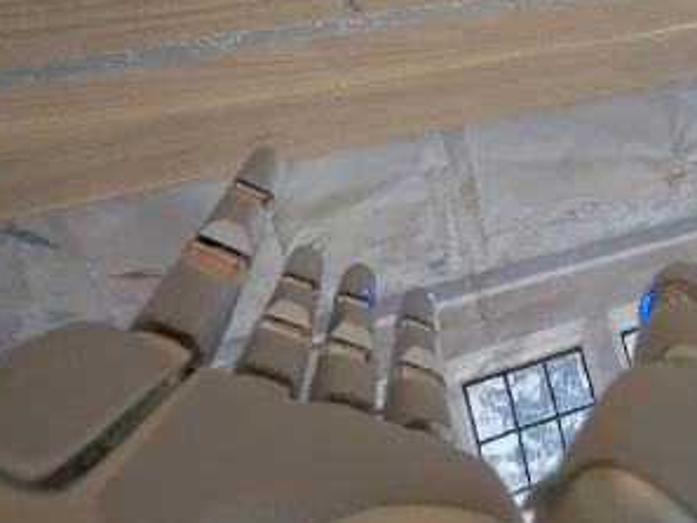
the surface at [583, 406] camera range - 63.6 cm
the surface at [336, 125] range from camera - 56.0 cm
the surface at [76, 235] camera distance - 59.0 cm
3D distance between the surface at [583, 406] and the surface at [465, 209] - 27.8 cm
the surface at [625, 87] depth (from camera) - 69.1 cm
